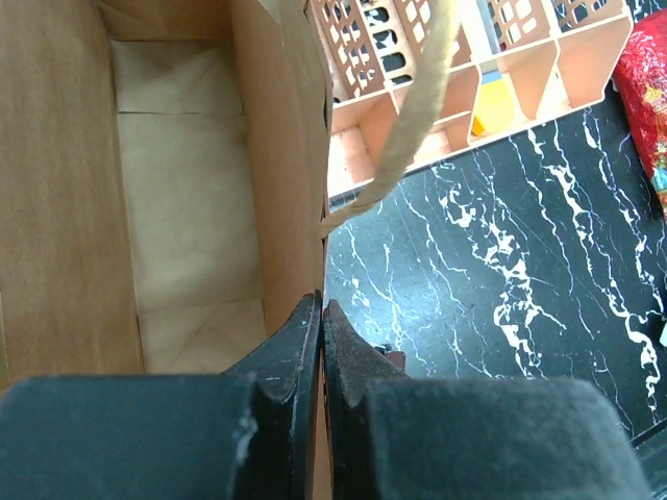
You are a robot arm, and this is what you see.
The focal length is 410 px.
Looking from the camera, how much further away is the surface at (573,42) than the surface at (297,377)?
about 311 mm
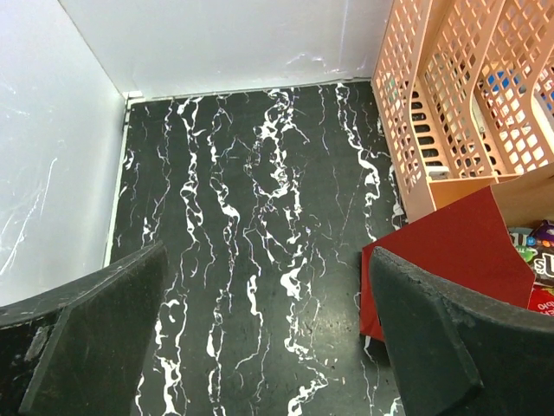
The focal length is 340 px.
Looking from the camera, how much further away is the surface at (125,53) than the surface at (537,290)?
about 218 mm
